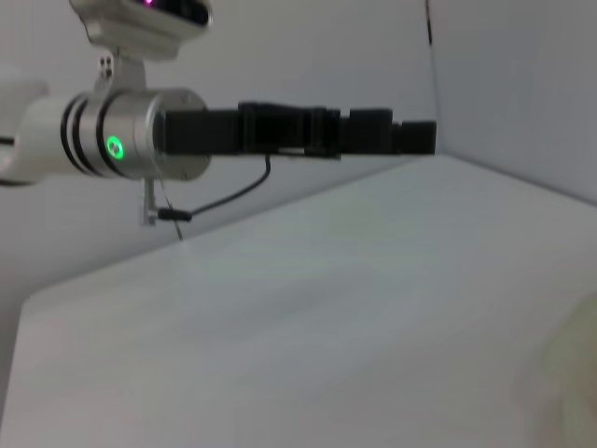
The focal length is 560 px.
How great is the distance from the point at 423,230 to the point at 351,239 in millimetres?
78

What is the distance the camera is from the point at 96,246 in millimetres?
747

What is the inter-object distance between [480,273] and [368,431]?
201 mm

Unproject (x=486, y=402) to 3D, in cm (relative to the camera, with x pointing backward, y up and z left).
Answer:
(-37.4, -11.7, -12.0)

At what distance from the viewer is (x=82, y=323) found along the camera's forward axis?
1.897 ft

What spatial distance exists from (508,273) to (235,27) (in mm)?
441

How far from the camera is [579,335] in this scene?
0.382 m

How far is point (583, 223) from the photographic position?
1.799 feet

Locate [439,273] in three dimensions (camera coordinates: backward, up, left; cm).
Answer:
(-52.3, -4.4, -12.5)

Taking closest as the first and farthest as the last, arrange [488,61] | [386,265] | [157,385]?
[157,385], [386,265], [488,61]

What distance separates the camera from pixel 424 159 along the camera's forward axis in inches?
31.07

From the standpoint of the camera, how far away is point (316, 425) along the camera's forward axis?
0.388m

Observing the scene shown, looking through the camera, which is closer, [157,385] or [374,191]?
[157,385]

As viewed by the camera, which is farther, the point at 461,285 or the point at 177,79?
the point at 177,79

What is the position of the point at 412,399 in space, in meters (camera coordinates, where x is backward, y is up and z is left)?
(-0.390, -0.120, -0.074)

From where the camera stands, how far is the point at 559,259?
1.652 feet

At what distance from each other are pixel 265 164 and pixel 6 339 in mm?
410

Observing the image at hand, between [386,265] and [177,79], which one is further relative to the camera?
[177,79]

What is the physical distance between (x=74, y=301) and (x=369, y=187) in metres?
0.382

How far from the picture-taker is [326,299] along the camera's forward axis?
0.523 meters

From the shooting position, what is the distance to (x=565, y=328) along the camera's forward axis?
400 millimetres

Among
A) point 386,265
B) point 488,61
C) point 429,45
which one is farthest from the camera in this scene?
point 429,45

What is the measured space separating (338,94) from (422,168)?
15.3 cm
